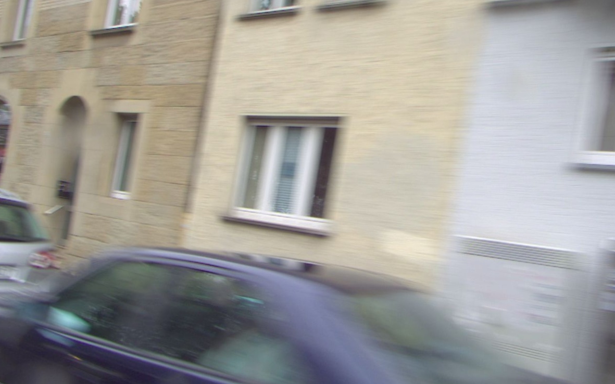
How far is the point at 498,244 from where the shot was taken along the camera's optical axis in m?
5.35

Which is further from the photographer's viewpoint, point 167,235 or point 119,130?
point 119,130

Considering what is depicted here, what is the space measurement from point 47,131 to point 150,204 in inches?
152

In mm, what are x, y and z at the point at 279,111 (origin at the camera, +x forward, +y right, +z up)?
(8114, -421, 1188)

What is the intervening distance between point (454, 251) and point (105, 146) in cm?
729

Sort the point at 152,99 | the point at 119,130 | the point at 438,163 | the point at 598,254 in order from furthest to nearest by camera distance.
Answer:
the point at 119,130
the point at 152,99
the point at 438,163
the point at 598,254

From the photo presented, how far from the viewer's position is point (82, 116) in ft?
39.1

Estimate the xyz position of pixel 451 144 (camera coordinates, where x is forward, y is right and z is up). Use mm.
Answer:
(6419, 1802, 573)

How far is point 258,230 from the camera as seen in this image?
792 centimetres

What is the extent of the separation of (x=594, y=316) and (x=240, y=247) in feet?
16.5

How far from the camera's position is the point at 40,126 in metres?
11.9

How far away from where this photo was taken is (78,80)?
442 inches

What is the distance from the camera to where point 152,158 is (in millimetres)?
9572

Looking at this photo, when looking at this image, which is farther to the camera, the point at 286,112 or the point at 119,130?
the point at 119,130

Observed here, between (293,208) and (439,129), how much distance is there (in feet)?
8.36

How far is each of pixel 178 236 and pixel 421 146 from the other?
14.8 ft

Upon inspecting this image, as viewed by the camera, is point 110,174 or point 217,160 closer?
point 217,160

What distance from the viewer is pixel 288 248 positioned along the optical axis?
297 inches

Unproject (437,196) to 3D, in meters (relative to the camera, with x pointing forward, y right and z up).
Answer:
(6.39, 1.64, -0.06)

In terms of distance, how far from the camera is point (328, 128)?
304 inches

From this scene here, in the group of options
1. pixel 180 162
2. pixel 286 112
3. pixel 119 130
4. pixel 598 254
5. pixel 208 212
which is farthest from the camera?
pixel 119 130

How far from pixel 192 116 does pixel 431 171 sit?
452 cm

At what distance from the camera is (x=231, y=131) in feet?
28.4
